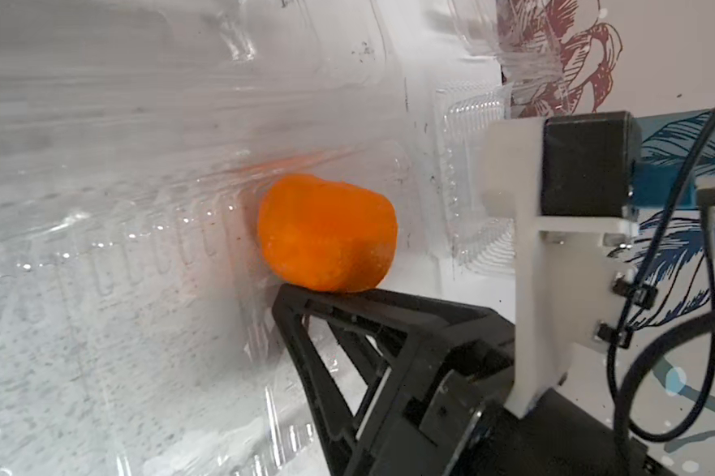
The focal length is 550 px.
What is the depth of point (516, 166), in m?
0.180
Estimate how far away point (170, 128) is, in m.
0.205
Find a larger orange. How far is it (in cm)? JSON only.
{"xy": [325, 224], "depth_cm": 21.8}
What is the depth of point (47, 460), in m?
0.163
